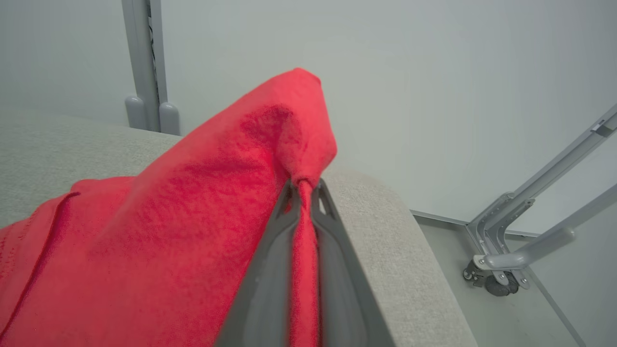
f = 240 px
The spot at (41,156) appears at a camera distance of 19 centimetres.
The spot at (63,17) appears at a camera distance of 38 centimetres.
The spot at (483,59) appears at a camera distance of 47 centimetres.
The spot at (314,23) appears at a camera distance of 42 centimetres.
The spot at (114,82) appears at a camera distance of 47 centimetres.
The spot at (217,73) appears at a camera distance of 47 centimetres.
